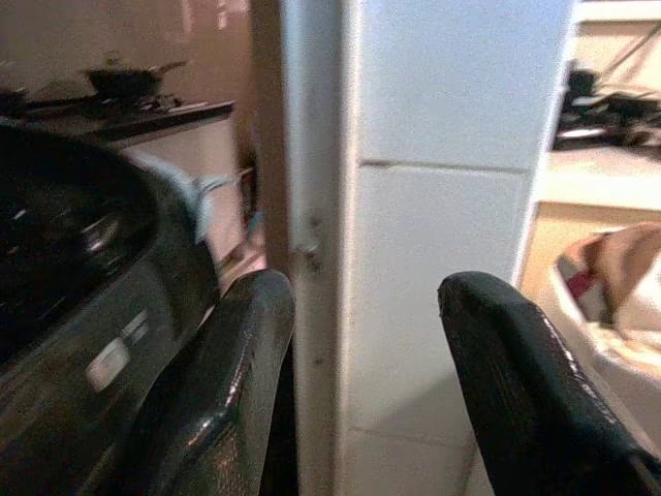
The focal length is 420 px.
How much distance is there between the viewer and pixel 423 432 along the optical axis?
0.425 meters

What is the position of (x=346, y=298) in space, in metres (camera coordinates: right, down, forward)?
(0.011, 0.043, 0.358)

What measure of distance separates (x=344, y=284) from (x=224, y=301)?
0.271 m

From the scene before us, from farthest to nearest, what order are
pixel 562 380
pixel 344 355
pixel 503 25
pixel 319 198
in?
pixel 344 355 → pixel 319 198 → pixel 503 25 → pixel 562 380

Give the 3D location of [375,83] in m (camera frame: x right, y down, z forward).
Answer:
(0.028, -0.112, 0.282)

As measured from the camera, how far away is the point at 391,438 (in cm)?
43.6

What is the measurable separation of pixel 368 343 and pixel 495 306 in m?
0.315

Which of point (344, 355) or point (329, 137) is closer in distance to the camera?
point (329, 137)

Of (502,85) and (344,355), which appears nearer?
(502,85)

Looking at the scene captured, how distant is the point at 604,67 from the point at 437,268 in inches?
29.95

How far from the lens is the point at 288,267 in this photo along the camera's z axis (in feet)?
1.337

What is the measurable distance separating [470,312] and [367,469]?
1.448ft

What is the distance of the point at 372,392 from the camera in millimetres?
410

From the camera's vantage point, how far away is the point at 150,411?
2.33 inches

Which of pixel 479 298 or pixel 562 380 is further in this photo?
pixel 479 298

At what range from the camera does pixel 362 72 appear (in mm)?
280

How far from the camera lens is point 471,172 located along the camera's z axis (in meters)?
0.302

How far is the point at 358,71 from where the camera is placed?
0.279 m

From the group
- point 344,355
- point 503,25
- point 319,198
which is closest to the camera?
point 503,25

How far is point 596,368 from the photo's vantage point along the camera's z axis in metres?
0.288

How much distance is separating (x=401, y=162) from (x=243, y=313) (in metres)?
0.251

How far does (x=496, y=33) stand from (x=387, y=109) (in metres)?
0.081

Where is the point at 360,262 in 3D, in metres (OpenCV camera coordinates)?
(0.023, 0.012, 0.344)
